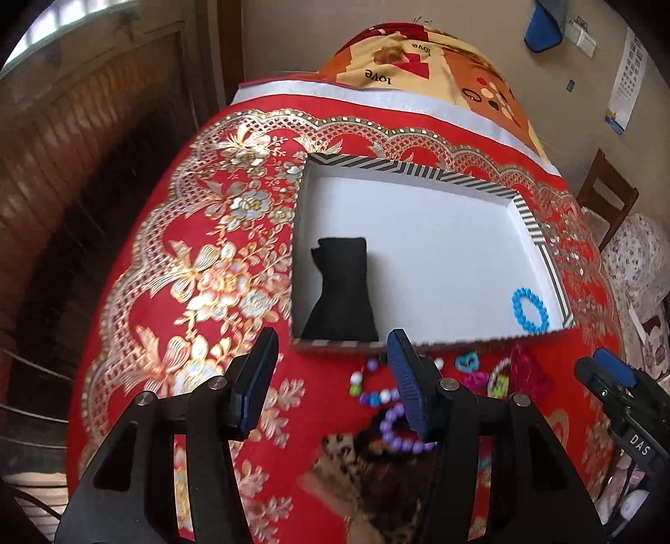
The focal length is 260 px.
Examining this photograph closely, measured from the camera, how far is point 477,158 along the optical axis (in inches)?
14.19

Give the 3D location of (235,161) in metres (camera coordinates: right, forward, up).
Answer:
(-0.137, 0.326, 0.161)

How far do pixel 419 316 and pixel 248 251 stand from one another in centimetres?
18.1

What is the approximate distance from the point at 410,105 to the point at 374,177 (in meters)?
0.187

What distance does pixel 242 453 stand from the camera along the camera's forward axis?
15.9 centimetres

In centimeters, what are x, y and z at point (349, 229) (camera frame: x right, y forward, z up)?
(1.9, 27.6, 4.9)

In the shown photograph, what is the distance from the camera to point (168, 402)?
68 mm

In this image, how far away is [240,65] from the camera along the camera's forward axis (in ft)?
1.764

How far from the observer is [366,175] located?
12.35 inches

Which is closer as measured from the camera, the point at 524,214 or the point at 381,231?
the point at 381,231

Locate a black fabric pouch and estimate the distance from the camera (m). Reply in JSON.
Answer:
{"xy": [341, 289], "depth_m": 0.192}

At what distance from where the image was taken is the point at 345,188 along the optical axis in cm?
30.7

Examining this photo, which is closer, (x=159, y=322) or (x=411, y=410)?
(x=411, y=410)

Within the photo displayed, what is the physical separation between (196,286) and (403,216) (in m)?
0.242

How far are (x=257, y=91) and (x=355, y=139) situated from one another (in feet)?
0.688

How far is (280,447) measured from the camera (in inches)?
6.56

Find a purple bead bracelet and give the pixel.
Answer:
(398, 431)

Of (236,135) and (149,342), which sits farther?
(236,135)

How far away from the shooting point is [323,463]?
5.71 inches
